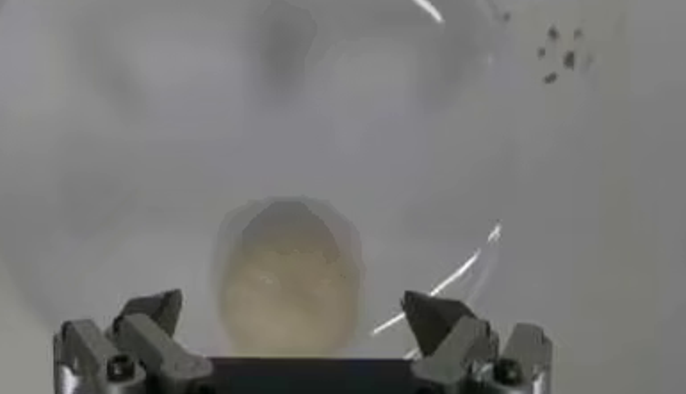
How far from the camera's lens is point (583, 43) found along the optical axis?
1.307ft

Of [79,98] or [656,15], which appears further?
[656,15]

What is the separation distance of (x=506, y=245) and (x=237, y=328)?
17.9 cm

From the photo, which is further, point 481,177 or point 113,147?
point 481,177

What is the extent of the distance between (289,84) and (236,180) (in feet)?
0.219

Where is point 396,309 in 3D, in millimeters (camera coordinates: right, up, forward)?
(32, -69, 374)

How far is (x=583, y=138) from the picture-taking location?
1.317 feet

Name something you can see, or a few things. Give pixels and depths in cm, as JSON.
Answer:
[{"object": "baozi", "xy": [291, 277], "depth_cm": 35.2}]

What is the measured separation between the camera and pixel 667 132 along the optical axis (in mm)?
415

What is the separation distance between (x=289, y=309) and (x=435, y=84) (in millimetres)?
165

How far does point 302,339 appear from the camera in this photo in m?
0.353

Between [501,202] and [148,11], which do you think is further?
[501,202]

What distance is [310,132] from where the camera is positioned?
14.02 inches

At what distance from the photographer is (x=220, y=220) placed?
34.4 cm

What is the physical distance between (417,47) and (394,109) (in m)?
0.041

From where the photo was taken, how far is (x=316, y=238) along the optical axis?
14.10 inches

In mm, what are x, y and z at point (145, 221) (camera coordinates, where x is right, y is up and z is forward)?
(-116, -15, 332)

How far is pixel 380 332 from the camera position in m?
0.373
